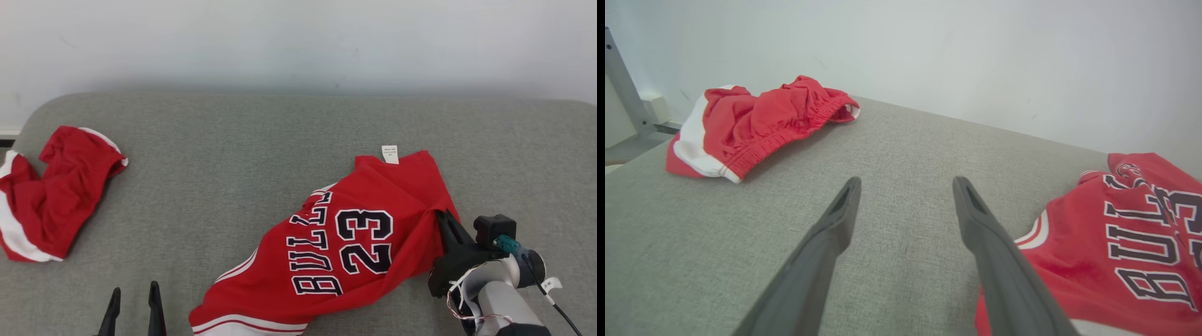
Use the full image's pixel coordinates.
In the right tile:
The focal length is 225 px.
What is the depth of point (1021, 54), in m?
0.516
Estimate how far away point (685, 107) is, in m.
0.722
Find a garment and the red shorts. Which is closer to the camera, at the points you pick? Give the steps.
Garment: pixel (1118, 242), depth ≈ 18.0 cm
Red shorts: pixel (759, 121), depth ≈ 23.4 cm
Depths: 18.0 < 23.4
Closer to the camera: garment
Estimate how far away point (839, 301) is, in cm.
15.9
